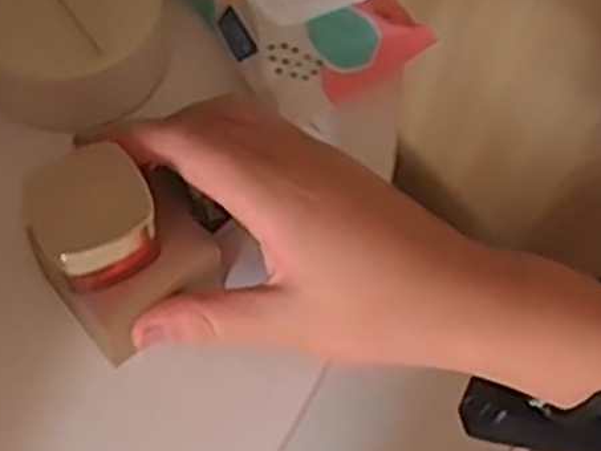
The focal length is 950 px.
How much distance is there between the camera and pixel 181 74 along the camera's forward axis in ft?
1.57

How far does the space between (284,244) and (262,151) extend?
0.04 meters

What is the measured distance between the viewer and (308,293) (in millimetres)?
375

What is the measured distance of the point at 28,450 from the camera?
40.1cm

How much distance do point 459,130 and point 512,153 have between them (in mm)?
56

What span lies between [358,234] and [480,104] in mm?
481

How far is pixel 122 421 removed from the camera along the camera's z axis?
1.333 feet

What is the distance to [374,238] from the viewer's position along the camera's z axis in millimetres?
372

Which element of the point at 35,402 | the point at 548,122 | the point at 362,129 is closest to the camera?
the point at 35,402

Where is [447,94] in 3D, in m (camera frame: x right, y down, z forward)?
(0.129, -0.116, 0.843)

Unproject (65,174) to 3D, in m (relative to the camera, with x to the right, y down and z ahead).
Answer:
(-0.090, -0.020, 0.359)

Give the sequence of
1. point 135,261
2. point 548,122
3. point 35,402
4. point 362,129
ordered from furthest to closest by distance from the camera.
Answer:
point 548,122 > point 362,129 > point 35,402 > point 135,261

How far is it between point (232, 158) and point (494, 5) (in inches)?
17.42

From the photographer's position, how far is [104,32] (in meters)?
0.43

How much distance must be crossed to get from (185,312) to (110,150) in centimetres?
7.2

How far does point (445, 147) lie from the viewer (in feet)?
2.90

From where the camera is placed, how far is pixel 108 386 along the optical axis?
1.343ft

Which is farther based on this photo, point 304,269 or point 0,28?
point 0,28

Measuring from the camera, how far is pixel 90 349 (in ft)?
1.35

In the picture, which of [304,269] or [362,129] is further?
[362,129]

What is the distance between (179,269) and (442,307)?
0.346 ft

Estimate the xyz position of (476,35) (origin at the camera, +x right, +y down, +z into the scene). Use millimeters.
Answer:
(143, -155, 779)
